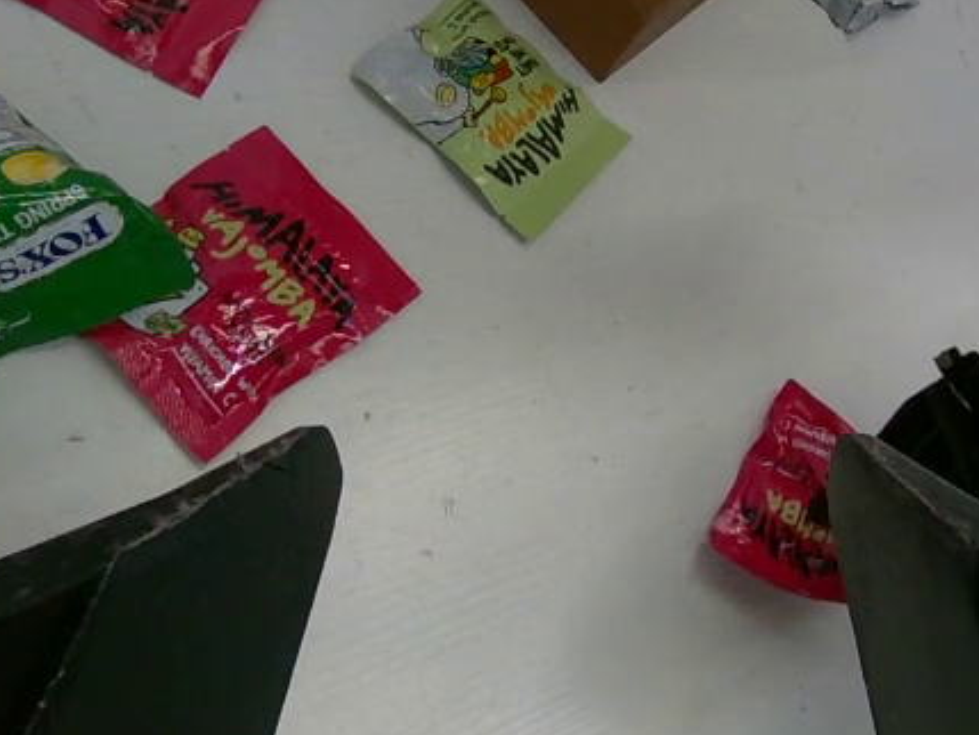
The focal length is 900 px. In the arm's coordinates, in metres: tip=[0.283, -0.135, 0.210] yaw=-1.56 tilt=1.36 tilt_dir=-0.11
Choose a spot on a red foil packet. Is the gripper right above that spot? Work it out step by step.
Red foil packet: at (772, 523)
Going straight down, the gripper lands at: (327, 615)
Error right in the image ~ 0.179 m
Error up in the image ~ 0.051 m
Image right, in the arm's axes = (cos(yaw), sin(yaw)) = (cos(-1.56), sin(-1.56)) = (0.011, -1.000)
Image up, in the arm's axes = (-sin(yaw), cos(yaw)) = (1.000, 0.011)
Move = error right * image right + error up * image up = 0.179 * (0.011, -1.000) + 0.051 * (1.000, 0.011) = (0.053, -0.178) m
Goal = tip + move = (0.283, -0.135) + (0.053, -0.178) = (0.336, -0.313) m
Distance to move = sqrt(0.053**2 + (-0.178)**2) = 0.186 m
Lined up (within 0.02 m)? 0.186 >= 0.02, so no
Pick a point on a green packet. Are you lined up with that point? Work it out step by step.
Green packet: at (462, 78)
Going straight down, the gripper lands at: (327, 615)
Error right in the image ~ 0.021 m
Error up in the image ~ 0.228 m
Image right, in the arm's axes = (cos(yaw), sin(yaw)) = (cos(-1.56), sin(-1.56)) = (0.011, -1.000)
Image up, in the arm's axes = (-sin(yaw), cos(yaw)) = (1.000, 0.011)
Move = error right * image right + error up * image up = 0.021 * (0.011, -1.000) + 0.228 * (1.000, 0.011) = (0.228, -0.018) m
Goal = tip + move = (0.283, -0.135) + (0.228, -0.018) = (0.511, -0.153) m
Distance to move = sqrt(0.228**2 + (-0.018)**2) = 0.229 m
Lined up (within 0.02 m)? 0.229 >= 0.02, so no
